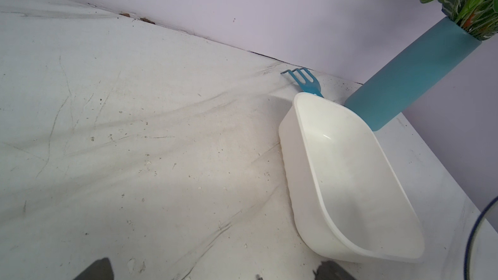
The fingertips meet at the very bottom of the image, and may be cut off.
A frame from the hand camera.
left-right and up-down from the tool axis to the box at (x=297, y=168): Right by 11 centimeters; down by 6 centimeters.
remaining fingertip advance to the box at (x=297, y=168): 19 centimeters.
